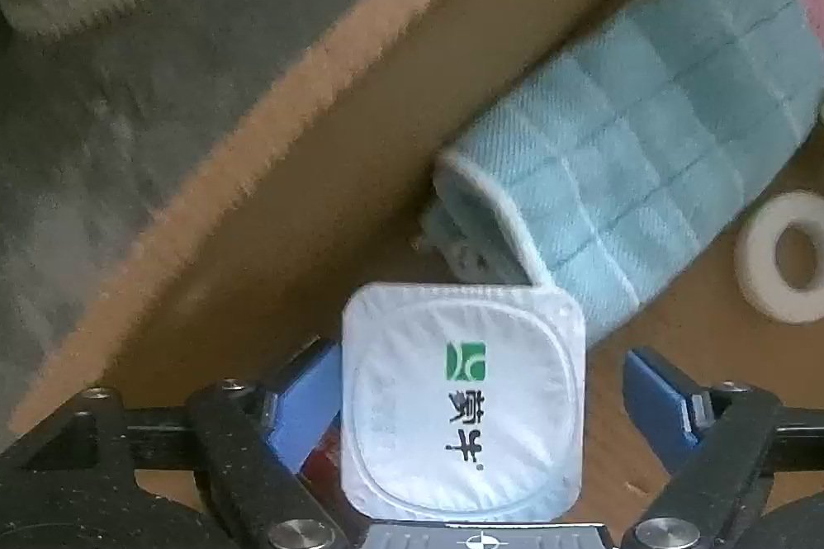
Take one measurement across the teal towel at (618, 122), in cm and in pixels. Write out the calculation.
Real span ≈ 8.0 cm
Edge pixels: (555, 54), (719, 232)
Span in pixels = √((719 - 555)² + (232 - 54)²) = 242 px
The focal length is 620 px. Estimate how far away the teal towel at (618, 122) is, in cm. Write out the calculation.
Depth = focal length · real span / span in pixels = 620 · 8.0 / 242 = 20.5 cm
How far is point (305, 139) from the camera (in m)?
0.11
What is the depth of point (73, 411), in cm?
7.8
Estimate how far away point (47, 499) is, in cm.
5.4
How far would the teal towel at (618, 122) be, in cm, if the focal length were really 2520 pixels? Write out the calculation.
Depth = focal length · real span / span in pixels = 2520 · 8.0 / 242 = 83.3 cm
